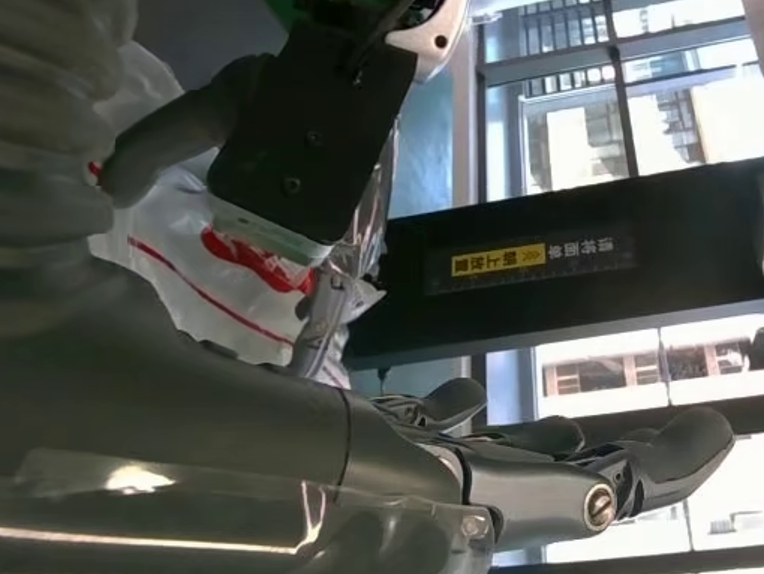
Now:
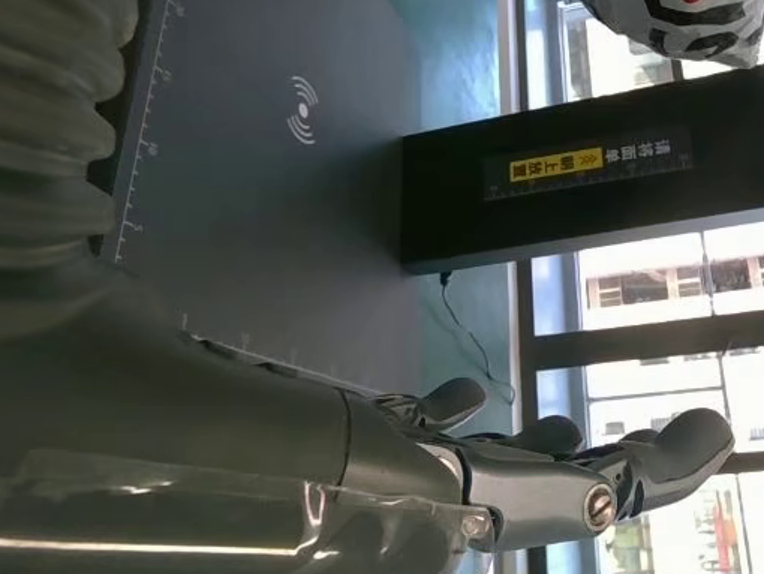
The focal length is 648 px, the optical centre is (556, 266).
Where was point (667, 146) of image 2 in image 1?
[610, 243]
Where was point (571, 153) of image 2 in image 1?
[514, 249]
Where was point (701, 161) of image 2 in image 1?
[647, 258]
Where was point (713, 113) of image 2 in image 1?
[657, 212]
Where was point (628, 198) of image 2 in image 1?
[573, 295]
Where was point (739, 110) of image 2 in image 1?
[683, 209]
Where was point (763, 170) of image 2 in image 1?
[708, 269]
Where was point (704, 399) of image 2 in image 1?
hidden
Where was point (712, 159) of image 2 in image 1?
[657, 257]
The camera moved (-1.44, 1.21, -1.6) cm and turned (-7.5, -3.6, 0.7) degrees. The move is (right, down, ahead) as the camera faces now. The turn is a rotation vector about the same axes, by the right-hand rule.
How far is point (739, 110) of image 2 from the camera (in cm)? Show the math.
In image 1: (683, 209)
Lens distortion: small
With the camera's turn undone = (683, 209) rotated by (7.5, 3.6, -0.7) degrees = (728, 119)
Disparity in x = 728 − 739 = -11 px
Pixels from centre = 728 − 556 = 172 px
Depth = (focal length × move right − pixels from centre × move ahead) ÷ disparity = (648 × (-1.44) − 172 × (-1.6)) ÷ (-11) = (-933.12 − (-275.2)) ÷ (-11) = -657.92 ÷ (-11) = 59.8 cm
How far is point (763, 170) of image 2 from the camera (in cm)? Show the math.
In image 1: (708, 269)
Lens distortion: small
With the camera's turn undone = (708, 269) rotated by (7.5, 3.6, -0.7) degrees = (753, 181)
Disparity in y = 181 − 170 = 11 px
Pixels from centre = 181 − 266 = -85 px
Depth = (focal length × move down − pixels from centre × move ahead) ÷ disparity = (648 × 1.21 − (-85) × (-1.6)) ÷ 11 = (784.08 − 136) ÷ 11 = 648.08 ÷ 11 = 58.9 cm
